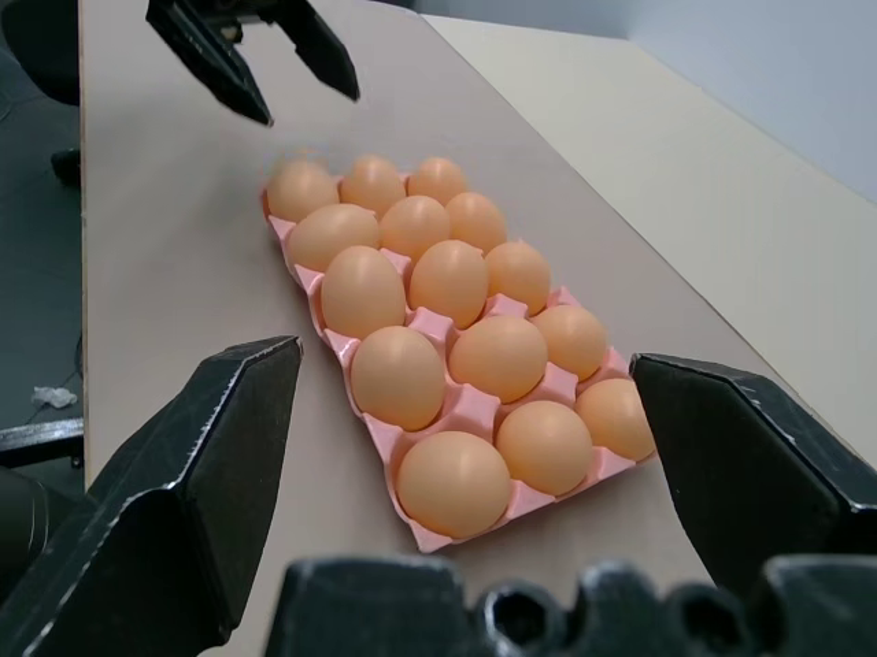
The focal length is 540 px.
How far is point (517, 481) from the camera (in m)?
0.211
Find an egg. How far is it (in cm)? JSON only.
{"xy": [452, 478], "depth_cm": 19.1}
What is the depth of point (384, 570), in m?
0.048
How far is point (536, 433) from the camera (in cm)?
21.1
